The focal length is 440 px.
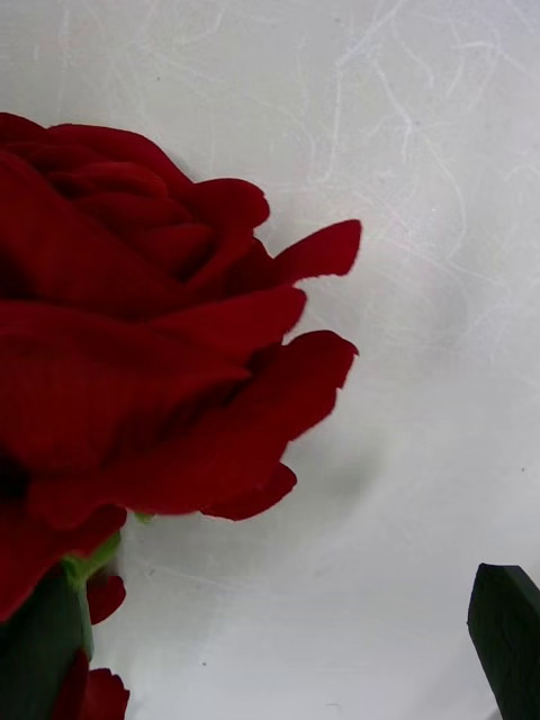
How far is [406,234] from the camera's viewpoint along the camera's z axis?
10.7cm

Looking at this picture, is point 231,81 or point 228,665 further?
point 228,665

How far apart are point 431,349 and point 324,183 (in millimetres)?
53

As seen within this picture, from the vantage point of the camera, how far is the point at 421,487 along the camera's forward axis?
142 mm

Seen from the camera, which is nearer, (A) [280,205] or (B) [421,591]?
(A) [280,205]

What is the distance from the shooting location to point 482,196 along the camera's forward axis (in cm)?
10.5

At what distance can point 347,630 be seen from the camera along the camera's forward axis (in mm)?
169

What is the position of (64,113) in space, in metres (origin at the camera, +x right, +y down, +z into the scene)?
(-0.041, -0.051, 0.091)

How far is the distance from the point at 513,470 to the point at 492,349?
4.7 centimetres

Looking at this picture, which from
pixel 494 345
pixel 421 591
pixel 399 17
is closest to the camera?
pixel 399 17

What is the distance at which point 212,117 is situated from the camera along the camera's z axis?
3.67 inches

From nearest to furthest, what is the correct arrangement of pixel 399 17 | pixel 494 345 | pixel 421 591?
pixel 399 17, pixel 494 345, pixel 421 591

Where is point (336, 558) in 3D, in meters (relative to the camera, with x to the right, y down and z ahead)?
(0.025, 0.068, 0.152)

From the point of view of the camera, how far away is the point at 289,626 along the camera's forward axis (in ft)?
0.542

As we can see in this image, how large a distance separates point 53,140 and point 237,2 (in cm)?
4.5

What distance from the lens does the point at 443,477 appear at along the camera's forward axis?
0.141 meters

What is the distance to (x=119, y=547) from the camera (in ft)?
0.464

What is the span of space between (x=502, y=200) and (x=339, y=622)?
154 mm

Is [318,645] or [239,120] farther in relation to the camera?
[318,645]

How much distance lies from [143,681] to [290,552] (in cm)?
8.6

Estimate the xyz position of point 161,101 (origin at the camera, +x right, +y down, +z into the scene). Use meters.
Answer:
(-0.021, -0.054, 0.091)

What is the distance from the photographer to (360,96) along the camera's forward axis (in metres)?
0.094
